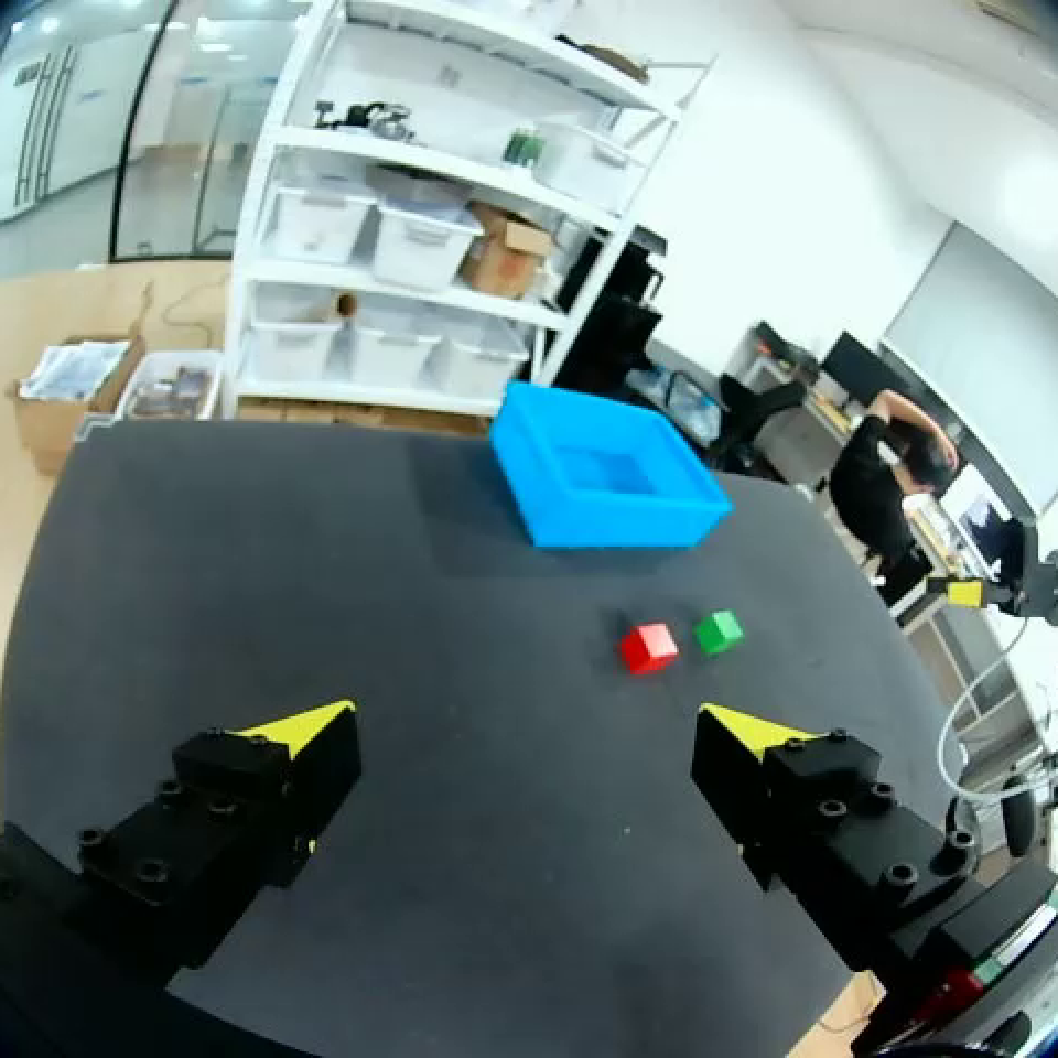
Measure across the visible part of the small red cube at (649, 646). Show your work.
Real size ~ 4.3 cm
Endpoints: (623, 660), (671, 636)
Size in the image = sqrt((671 - 623)**2 + (660 - 636)**2) = 54 px
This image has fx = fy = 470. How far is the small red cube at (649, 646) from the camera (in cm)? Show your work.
Distance = focal length * real size / size in the image = 470 * 4.3 / 54 = 37.4 cm
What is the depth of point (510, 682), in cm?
30.9
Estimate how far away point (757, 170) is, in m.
1.539
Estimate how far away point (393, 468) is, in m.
0.407
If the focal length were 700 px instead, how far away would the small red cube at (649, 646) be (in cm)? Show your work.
Distance = focal length * real size / size in the image = 700 * 4.3 / 54 = 55.7 cm
